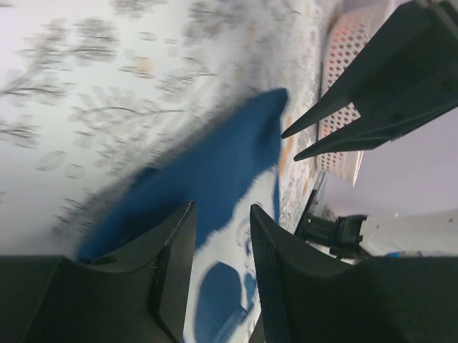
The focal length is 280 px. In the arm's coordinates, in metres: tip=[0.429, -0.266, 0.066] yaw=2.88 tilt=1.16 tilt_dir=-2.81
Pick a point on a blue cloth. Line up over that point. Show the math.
Blue cloth: at (215, 173)
Where the gripper would land: (175, 196)
Error right in the image ≈ 0.042 m
Error up in the image ≈ 0.002 m
Image right, in the arm's axes = (cos(yaw), sin(yaw)) = (cos(2.88), sin(2.88)) = (-0.966, 0.259)
Image up, in the arm's axes = (-sin(yaw), cos(yaw)) = (-0.259, -0.966)
Move = error right × image right + error up × image up = 0.042 × (-0.966, 0.259) + 0.002 × (-0.259, -0.966) = (-0.041, 0.009) m
New position = tip + move = (0.429, -0.266) + (-0.041, 0.009) = (0.388, -0.257) m
Length of the move = √((-0.041)² + 0.009²) = 0.042 m
Lined up to begin with (within 0.02 m)? 0.042 ≥ 0.02, so no
